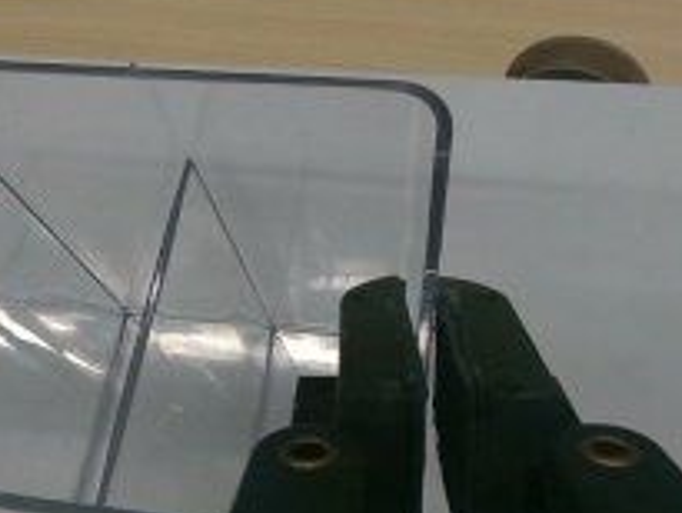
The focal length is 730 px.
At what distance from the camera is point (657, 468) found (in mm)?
66

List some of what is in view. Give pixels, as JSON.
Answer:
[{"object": "clear box", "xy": [51, 231]}]

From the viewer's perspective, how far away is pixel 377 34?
257mm

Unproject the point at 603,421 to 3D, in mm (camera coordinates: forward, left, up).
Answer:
(176, -65, -41)

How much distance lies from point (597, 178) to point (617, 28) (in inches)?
2.87

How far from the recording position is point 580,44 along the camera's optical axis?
0.25 m

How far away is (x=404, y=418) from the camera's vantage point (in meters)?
0.08

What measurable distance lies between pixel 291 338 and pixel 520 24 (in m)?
0.14

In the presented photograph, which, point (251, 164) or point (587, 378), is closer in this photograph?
point (587, 378)

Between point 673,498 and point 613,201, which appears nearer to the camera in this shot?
point 673,498

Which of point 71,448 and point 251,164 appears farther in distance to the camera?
point 251,164

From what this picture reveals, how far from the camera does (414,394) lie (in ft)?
0.26

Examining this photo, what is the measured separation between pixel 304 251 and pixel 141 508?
0.08 meters

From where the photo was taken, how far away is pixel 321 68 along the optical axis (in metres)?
0.25

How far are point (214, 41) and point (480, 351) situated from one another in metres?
0.21

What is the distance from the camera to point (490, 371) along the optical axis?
79mm

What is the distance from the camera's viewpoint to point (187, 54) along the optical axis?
0.26 m

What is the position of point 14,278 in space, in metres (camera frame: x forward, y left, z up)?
(0.213, 0.095, -0.007)
